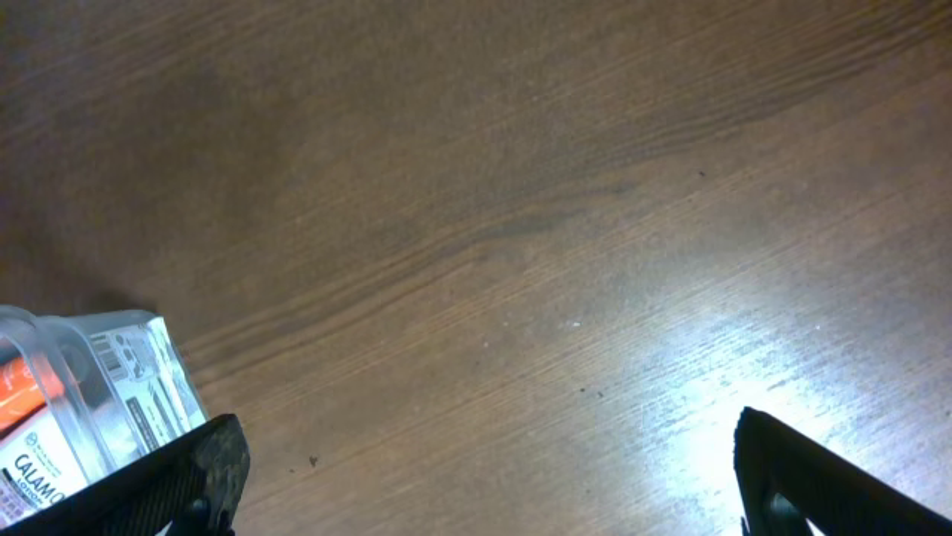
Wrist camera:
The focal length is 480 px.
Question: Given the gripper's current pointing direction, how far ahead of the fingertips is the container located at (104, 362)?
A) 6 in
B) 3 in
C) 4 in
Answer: C)

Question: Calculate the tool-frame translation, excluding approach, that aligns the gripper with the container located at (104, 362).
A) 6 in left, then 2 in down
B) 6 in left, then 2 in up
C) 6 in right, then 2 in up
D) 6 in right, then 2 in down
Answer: A)

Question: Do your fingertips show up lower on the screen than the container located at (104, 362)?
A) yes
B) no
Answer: A)

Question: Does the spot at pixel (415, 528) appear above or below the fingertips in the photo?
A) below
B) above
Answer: A)

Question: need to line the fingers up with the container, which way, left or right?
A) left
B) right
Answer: A)

